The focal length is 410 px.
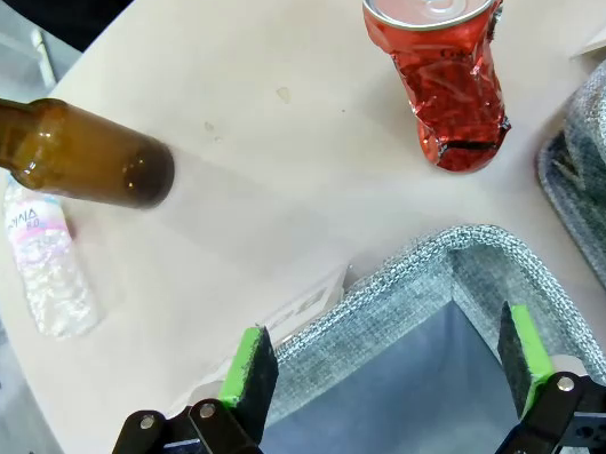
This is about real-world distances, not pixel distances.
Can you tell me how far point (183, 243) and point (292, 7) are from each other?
189mm

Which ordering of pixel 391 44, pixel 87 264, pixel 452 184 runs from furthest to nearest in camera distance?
pixel 87 264
pixel 452 184
pixel 391 44

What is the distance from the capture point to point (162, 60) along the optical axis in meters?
0.31

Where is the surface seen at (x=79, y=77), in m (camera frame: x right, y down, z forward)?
(-0.213, -0.141, 0.337)

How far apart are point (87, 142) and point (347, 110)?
16.4 cm

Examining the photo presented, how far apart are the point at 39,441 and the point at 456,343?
5.927ft

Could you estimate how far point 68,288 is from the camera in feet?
1.03

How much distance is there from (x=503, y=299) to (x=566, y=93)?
5.59 inches

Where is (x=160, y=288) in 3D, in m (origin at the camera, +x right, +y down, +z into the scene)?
(-0.105, 0.046, 0.291)

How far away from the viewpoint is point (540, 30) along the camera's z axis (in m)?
0.22

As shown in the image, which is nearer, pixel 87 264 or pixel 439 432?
pixel 439 432

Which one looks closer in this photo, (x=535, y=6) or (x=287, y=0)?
(x=535, y=6)

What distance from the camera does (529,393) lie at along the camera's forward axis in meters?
0.09

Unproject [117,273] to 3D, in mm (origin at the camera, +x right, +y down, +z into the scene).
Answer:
(-147, 38, 305)

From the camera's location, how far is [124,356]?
0.981 feet

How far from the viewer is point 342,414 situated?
0.24 m

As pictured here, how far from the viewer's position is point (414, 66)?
0.15m

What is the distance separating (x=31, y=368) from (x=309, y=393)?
293 millimetres

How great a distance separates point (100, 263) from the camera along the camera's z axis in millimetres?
311

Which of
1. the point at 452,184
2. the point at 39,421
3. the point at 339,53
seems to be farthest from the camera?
the point at 39,421

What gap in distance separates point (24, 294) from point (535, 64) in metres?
0.44

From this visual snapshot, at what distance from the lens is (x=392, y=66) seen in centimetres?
25.2

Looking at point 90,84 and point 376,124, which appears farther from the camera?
point 90,84
